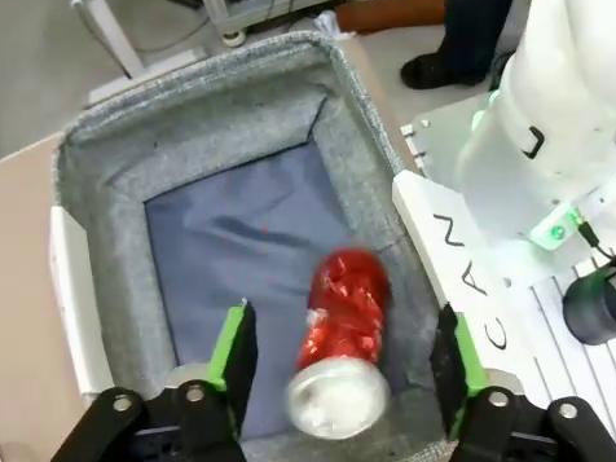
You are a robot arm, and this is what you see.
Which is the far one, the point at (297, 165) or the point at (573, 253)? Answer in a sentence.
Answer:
Between the point at (573, 253) and the point at (297, 165), the one that lies farther from the camera is the point at (573, 253).
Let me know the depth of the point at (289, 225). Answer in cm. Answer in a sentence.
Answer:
The distance from the camera to the point at (289, 225) is 37.9 cm.
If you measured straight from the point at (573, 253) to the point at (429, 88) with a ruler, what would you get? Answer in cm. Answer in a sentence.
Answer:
The distance of the point at (573, 253) from the point at (429, 88) is about 90.7 cm.
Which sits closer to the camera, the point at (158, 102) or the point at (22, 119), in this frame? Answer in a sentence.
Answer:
Between the point at (158, 102) and the point at (22, 119), the one more in the foreground is the point at (158, 102).
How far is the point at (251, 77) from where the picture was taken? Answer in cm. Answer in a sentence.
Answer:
In this image, the depth of the point at (251, 77) is roughly 34.3 cm.
